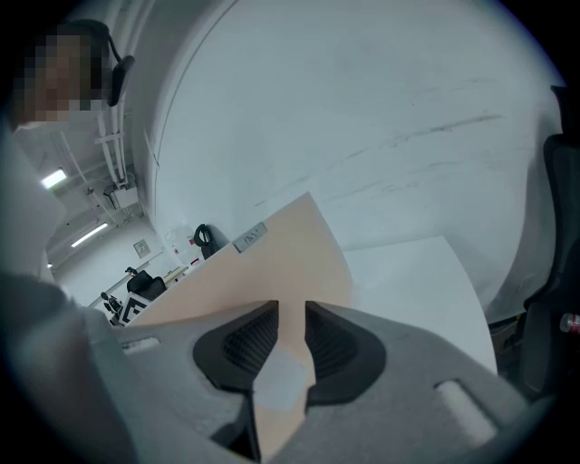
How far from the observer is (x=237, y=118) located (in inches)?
19.06

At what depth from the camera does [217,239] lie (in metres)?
1.071

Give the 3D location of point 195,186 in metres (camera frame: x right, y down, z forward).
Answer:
(-0.723, -0.343, 0.896)

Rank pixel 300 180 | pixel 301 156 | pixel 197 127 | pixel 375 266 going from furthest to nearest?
1. pixel 197 127
2. pixel 300 180
3. pixel 301 156
4. pixel 375 266

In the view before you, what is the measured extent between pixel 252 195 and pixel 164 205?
6.613 feet

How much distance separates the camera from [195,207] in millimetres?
1040

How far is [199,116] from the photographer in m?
0.571

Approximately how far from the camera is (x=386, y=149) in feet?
1.023

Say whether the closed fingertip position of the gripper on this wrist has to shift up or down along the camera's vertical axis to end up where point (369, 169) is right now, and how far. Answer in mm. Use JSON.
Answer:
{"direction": "up", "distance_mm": 241}

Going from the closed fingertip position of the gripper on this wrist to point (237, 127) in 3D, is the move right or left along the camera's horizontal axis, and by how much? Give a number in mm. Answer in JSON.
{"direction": "left", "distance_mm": 227}

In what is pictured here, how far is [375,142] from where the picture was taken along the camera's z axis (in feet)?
1.049

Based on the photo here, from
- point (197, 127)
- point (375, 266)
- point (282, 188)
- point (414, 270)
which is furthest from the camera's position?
point (197, 127)

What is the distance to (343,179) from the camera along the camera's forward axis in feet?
1.379

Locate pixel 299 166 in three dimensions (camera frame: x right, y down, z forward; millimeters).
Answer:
(35, -237, 471)

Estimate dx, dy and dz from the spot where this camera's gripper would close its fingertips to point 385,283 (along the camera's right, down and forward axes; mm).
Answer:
(263, 86, 203)

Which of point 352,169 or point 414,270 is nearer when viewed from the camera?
point 414,270

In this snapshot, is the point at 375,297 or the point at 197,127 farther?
the point at 197,127

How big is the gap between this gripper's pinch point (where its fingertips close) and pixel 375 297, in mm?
316

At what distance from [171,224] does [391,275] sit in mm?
2652

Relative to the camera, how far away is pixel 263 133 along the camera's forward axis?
0.471m

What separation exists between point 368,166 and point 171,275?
394.6 centimetres

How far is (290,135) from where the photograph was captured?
0.430 m

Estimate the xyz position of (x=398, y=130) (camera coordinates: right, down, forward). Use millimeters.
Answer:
(303, -281, 271)

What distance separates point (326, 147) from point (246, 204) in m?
0.478

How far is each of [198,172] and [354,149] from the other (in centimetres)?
95.9

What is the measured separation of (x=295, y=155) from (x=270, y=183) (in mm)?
166

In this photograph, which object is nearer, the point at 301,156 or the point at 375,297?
the point at 375,297
